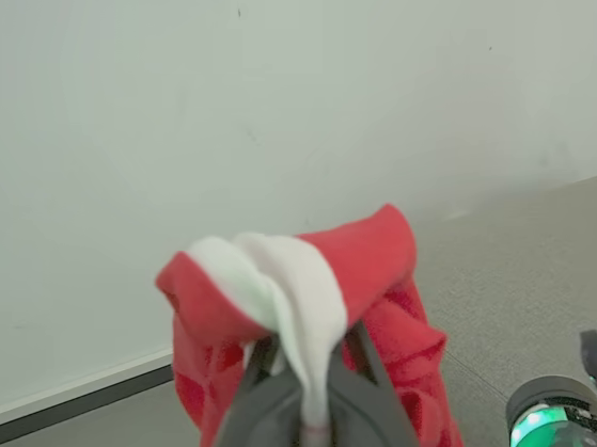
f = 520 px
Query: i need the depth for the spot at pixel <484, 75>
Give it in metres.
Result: 1.033
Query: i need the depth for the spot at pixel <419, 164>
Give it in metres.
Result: 1.039
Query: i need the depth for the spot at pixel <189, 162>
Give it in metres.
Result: 0.753
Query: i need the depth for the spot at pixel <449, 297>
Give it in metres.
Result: 0.629
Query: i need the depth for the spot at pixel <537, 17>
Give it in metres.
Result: 1.049
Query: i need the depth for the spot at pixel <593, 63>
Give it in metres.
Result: 1.236
